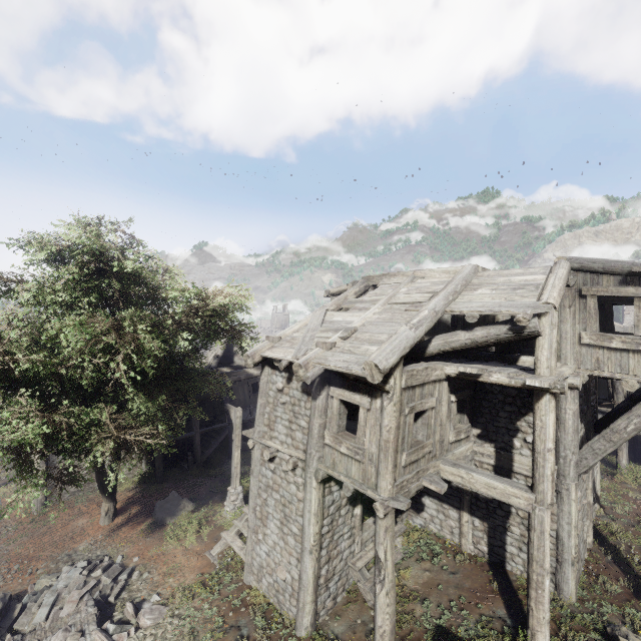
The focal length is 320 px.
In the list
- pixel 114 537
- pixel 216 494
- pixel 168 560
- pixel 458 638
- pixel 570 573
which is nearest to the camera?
pixel 458 638

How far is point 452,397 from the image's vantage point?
9.37 m

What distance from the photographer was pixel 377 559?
7.39m

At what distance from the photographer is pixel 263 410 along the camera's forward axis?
1059cm

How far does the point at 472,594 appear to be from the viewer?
29.7 ft

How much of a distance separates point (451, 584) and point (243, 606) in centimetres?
625

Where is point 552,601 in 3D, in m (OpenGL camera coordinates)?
(6.19, -7.51, -8.56)

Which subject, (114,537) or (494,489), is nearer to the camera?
(494,489)

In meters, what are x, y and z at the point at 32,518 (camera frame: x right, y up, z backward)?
(-14.40, -9.89, -16.03)

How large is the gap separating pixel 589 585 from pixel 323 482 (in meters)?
8.05

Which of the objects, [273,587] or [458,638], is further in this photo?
[273,587]

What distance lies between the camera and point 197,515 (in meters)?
14.9

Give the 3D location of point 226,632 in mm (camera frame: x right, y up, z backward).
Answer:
(-2630, -8761, -9000)

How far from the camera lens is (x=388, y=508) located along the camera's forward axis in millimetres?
7148

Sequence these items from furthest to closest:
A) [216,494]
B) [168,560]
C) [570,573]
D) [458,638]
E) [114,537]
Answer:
1. [216,494]
2. [114,537]
3. [168,560]
4. [570,573]
5. [458,638]

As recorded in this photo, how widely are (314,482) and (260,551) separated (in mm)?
3730

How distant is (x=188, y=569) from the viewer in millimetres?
11602

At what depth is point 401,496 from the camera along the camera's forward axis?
740cm

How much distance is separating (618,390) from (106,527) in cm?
2439

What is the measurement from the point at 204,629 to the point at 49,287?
12115 mm

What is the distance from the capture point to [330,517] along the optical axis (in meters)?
9.09

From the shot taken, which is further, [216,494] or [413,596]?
[216,494]

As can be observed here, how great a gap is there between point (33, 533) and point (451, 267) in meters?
21.8
